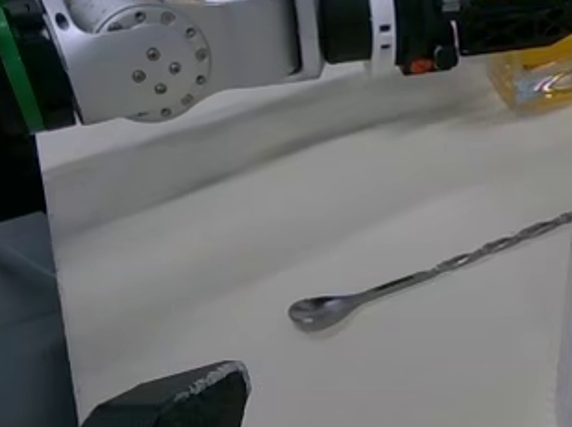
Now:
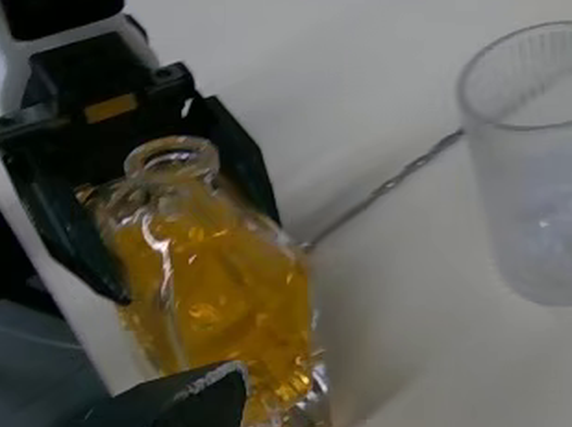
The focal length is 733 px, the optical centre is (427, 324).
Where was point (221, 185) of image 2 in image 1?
moved
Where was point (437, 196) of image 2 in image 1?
[509, 292]
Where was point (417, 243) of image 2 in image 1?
[471, 343]
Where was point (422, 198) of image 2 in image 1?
[492, 289]
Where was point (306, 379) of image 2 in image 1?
moved
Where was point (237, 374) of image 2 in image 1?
on the gripper
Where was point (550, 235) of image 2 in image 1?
out of view
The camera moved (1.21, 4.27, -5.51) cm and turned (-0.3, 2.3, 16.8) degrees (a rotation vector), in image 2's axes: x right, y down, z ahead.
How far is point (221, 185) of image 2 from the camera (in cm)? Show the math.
In image 1: it moved, so can't triangulate
Depth ≈ 25.3 cm
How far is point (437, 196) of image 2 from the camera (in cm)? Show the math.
In image 1: (509, 292)
Lens distortion: small
Without the rotation = (509, 292) rotated by (0.3, -2.3, -16.8) degrees = (467, 270)
Disparity in y = 270 − 196 = 74 px
Pixels from centre = 270 − 324 = -54 px
Depth = (focal length × move down − pixels from centre × move ahead) ÷ disparity = (733 × 4.27 − (-54) × (-5.51)) ÷ 74 = (3129.91 − 297.54) ÷ 74 = 2832.37 ÷ 74 = 38.3 cm
